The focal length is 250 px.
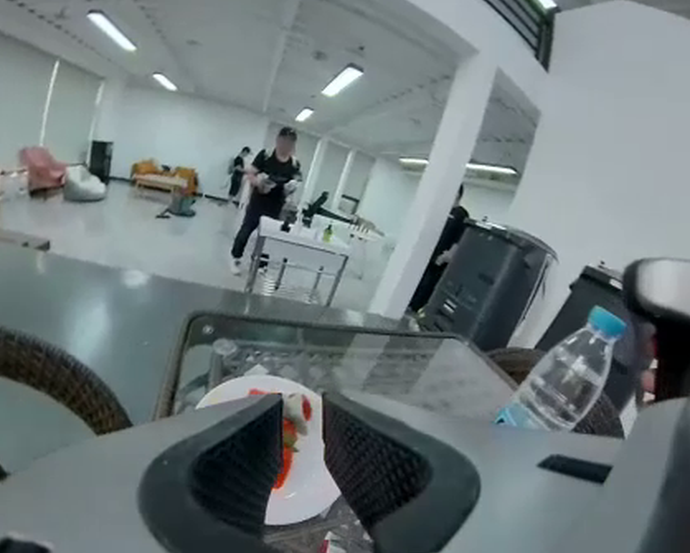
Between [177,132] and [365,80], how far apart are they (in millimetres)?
4087

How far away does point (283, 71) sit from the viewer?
10.043 feet

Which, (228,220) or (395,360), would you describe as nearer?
(395,360)

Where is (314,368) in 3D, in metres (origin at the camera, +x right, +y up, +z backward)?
(-0.040, -0.129, -0.333)

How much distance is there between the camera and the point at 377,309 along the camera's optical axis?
215.3cm

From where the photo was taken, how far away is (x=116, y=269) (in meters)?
1.246

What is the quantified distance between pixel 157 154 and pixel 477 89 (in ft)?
19.085

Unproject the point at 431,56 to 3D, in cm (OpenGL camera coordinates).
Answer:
(97.3, 220.3, -203.9)

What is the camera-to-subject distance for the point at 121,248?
6.248 feet

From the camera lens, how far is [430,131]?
402.6 centimetres

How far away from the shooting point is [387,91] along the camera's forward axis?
3.064 metres

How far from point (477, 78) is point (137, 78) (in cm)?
610.5

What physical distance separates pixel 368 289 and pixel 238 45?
3.719m

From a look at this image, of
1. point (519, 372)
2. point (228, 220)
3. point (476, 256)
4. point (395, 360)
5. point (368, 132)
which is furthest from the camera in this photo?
point (368, 132)

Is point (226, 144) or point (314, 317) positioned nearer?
point (314, 317)

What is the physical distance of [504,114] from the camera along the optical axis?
255.5cm

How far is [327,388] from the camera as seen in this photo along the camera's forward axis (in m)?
0.307
